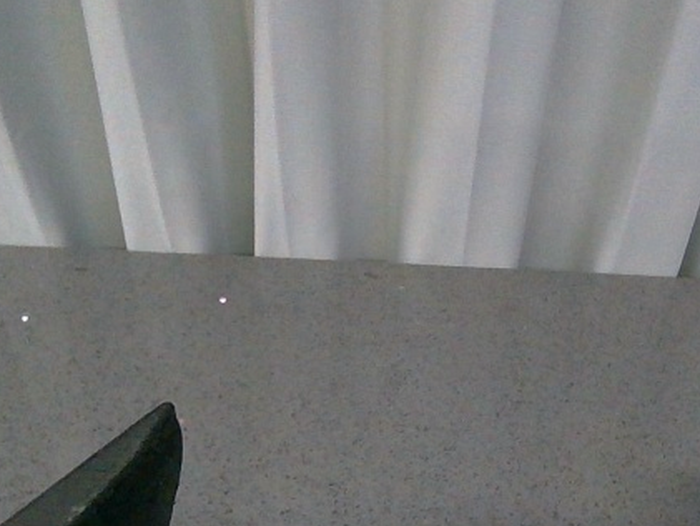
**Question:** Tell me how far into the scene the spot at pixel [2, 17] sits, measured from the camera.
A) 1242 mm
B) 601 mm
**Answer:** B

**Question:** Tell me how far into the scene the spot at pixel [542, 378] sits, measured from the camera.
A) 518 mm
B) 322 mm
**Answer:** A

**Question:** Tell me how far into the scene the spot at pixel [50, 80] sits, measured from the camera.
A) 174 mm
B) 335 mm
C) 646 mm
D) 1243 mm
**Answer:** C

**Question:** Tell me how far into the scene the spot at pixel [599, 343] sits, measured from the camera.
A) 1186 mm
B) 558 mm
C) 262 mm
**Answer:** B

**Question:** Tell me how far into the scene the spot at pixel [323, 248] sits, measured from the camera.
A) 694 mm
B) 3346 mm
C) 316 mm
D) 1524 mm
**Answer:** A

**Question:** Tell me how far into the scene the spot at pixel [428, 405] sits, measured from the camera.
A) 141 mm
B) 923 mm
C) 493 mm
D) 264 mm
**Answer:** C

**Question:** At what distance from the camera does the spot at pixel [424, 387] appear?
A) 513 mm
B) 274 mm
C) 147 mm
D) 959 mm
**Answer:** A

